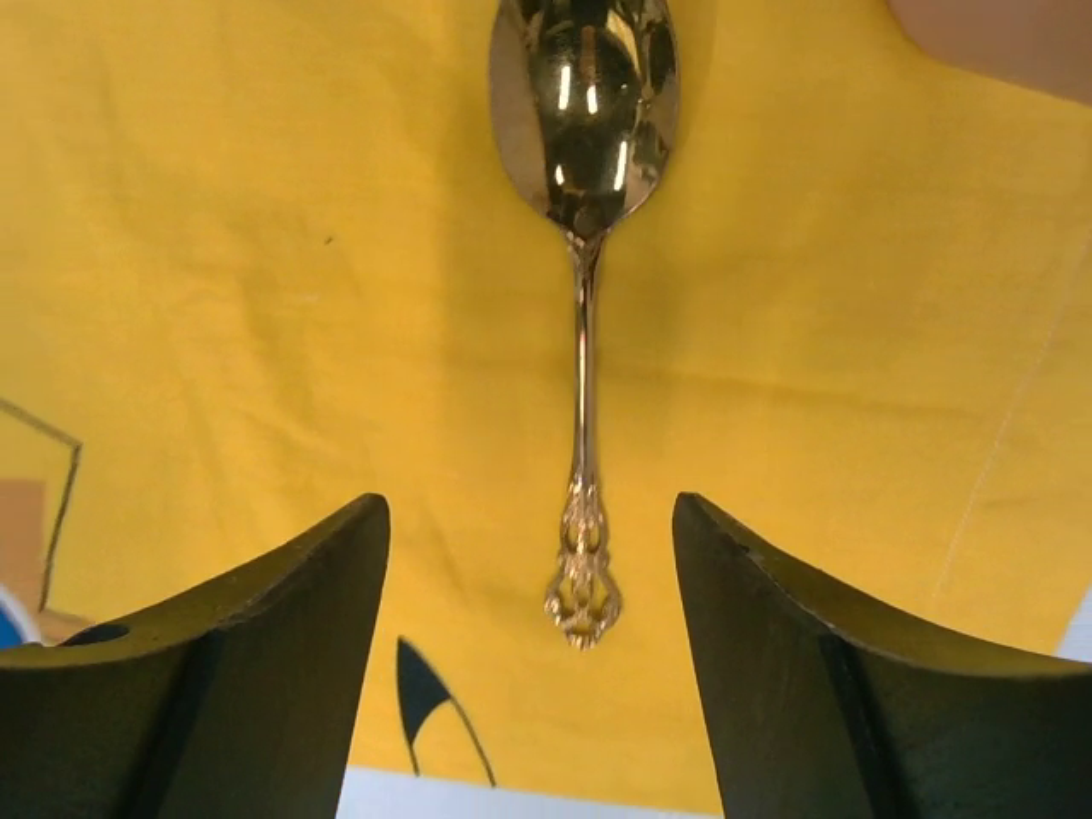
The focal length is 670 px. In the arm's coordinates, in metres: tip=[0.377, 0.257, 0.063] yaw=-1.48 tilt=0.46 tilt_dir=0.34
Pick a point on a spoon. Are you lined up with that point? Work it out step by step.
Spoon: at (582, 69)
Going straight down, the gripper lands at: (552, 411)
Error right in the picture ≈ 0.007 m
Error up in the picture ≈ 0.089 m
Picture right, in the arm's axes = (cos(yaw), sin(yaw)) = (cos(-1.48), sin(-1.48)) = (0.091, -0.996)
Picture up, in the arm's axes = (-sin(yaw), cos(yaw)) = (0.996, 0.091)
Move = error right · picture right + error up · picture up = 0.007 · (0.091, -0.996) + 0.089 · (0.996, 0.091) = (0.089, 0.001) m
Target = tip + move = (0.377, 0.257) + (0.089, 0.001) = (0.466, 0.258) m
Distance to move = √(0.089² + 0.001²) = 0.089 m
Lined up (within 0.02 m)? 0.089 ≥ 0.02, so no
